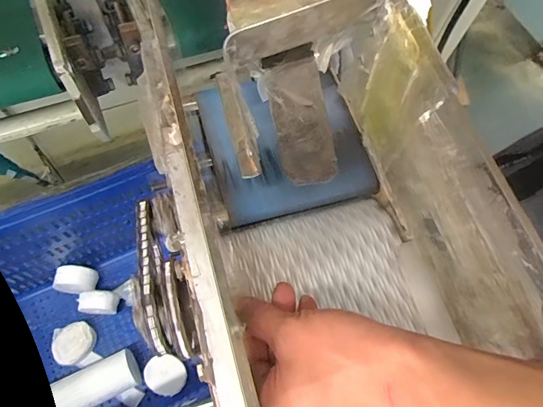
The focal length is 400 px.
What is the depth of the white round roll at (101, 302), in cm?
100.1
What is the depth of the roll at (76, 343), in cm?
97.7
